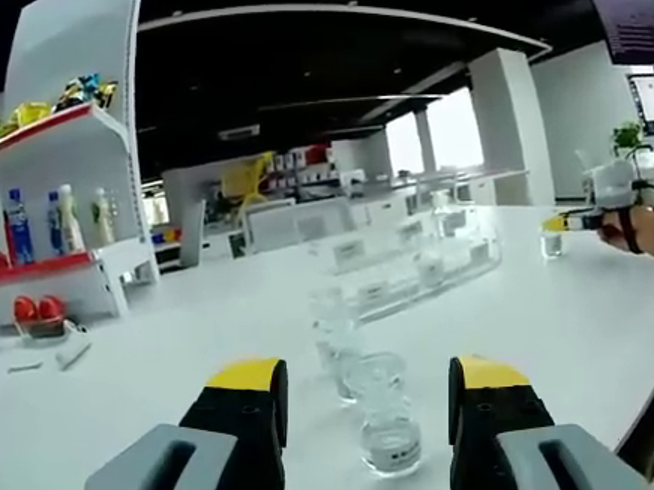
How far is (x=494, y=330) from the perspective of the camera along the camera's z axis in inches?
13.05

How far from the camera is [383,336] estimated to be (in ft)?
1.30

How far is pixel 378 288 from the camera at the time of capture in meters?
0.46

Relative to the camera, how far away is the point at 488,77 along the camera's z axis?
12.339ft

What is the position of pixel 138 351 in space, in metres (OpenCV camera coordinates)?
(-0.326, 0.190, 0.456)

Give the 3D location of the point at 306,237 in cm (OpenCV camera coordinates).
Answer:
(-8.6, -3.1, 134.1)

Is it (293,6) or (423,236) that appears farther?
(293,6)

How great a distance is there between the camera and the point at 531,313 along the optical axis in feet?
1.10

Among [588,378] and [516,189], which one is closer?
[588,378]

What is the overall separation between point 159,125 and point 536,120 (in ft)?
19.77

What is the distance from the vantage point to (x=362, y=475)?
185mm

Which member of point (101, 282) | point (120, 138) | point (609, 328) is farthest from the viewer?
point (120, 138)

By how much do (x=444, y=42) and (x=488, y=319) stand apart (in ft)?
14.81

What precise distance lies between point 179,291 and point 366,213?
2069 millimetres

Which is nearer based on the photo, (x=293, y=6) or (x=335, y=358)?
(x=335, y=358)

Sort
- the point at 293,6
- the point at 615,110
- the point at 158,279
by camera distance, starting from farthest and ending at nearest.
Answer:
the point at 615,110, the point at 293,6, the point at 158,279

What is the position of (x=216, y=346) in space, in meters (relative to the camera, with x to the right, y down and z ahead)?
(-0.171, 0.159, 0.452)

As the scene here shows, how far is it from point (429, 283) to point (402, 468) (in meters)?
0.35

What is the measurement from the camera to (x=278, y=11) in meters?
2.35

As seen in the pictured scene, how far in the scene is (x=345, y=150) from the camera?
580.4 cm

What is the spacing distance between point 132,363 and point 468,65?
211.17 inches

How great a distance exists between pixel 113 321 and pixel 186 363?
0.38 meters

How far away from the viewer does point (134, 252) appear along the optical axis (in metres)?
0.83
